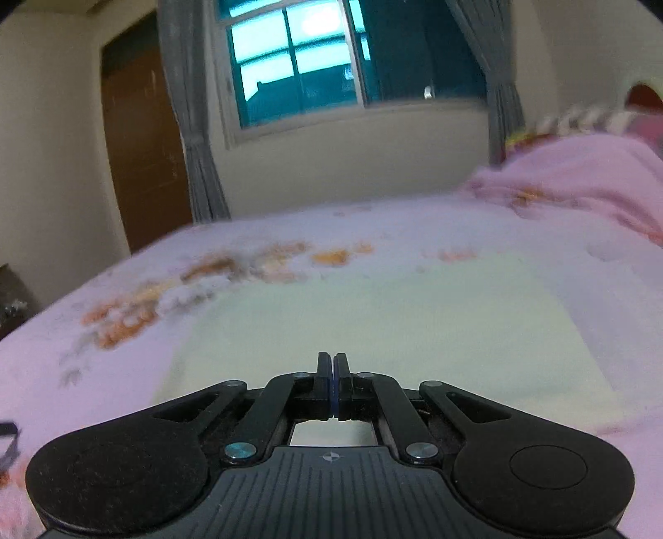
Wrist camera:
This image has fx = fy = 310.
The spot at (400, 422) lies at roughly 67 mm from the camera.
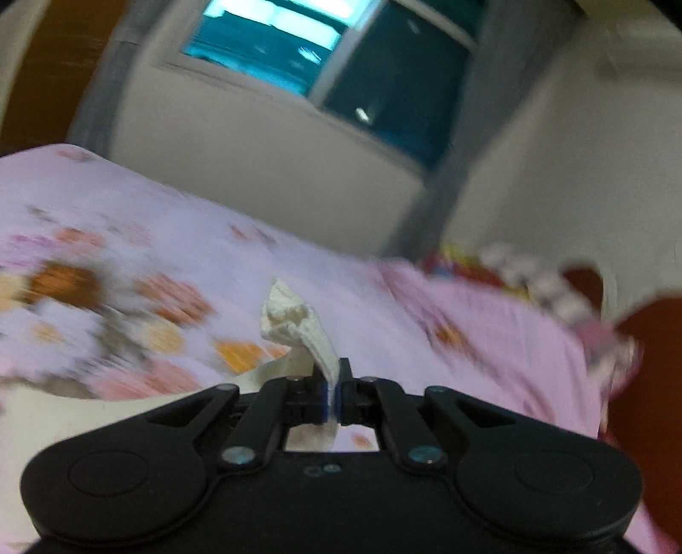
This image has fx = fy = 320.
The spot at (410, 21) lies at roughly 1211 mm from the camera.
